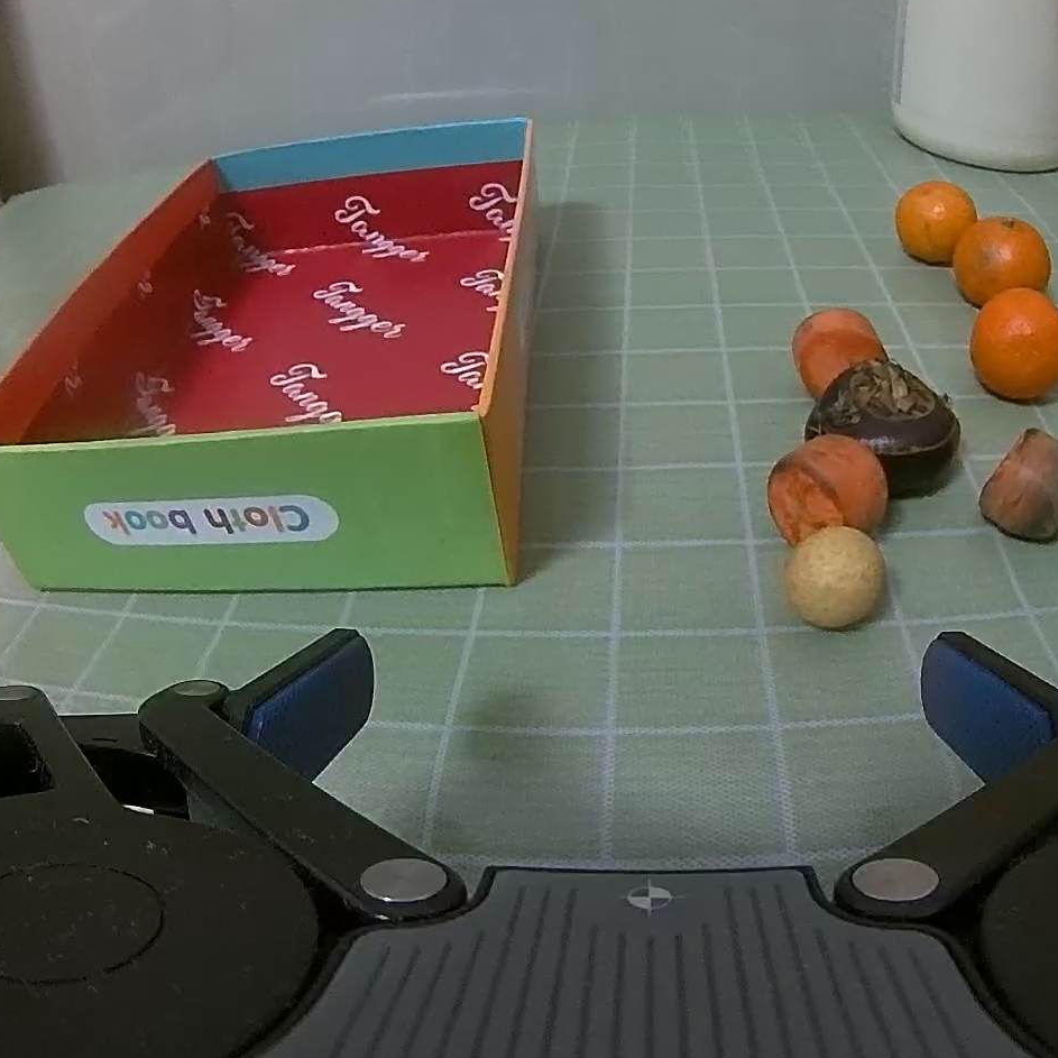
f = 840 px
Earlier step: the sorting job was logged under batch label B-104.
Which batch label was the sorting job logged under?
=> The sorting job was logged under batch label B-104.
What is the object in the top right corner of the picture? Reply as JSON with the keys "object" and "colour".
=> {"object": "cylindrical container", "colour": "whitish"}
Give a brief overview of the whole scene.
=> An open, colourful box with a red interior sits on a green tablecloth with a pale grid pattern. To its right are several pieces of produce, including small orange citrus fruits, orange chunks and a dark brown bulb-like item. A black gripper reaches in from the bottom, and part of a whitish container shows at the back.
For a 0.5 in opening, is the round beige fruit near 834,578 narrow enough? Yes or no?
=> no
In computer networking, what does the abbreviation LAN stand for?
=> Local area network
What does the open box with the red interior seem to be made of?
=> It seems to be made of printed cardboard.
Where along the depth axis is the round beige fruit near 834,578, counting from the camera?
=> From where the picture was taken, the round beige fruit near 834,578 is about 7.6 in away.
